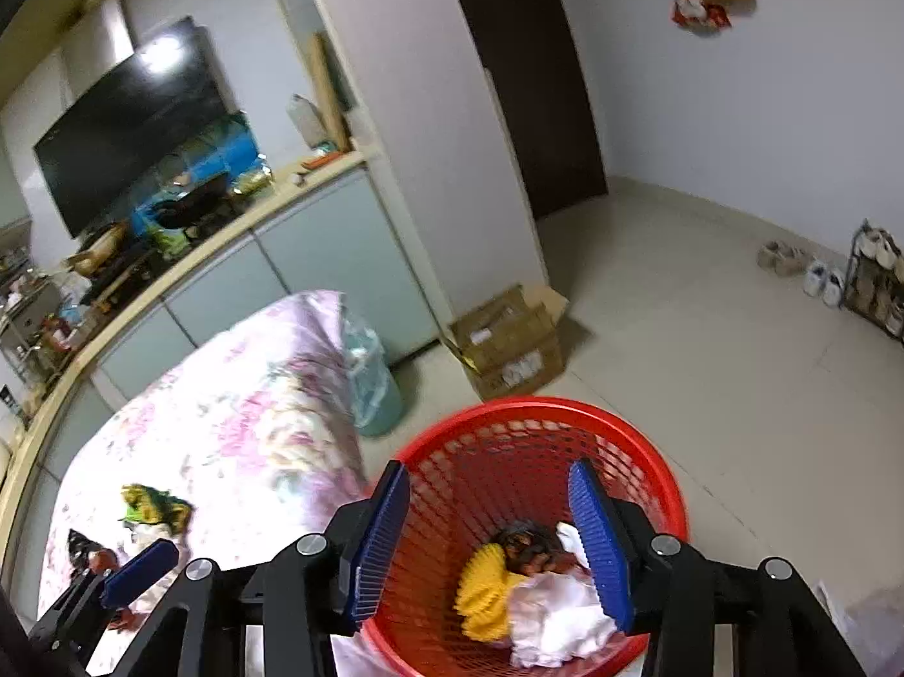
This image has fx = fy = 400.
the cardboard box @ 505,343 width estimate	312 millimetres
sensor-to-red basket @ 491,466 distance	307 millimetres
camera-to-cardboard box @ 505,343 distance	1049 millimetres
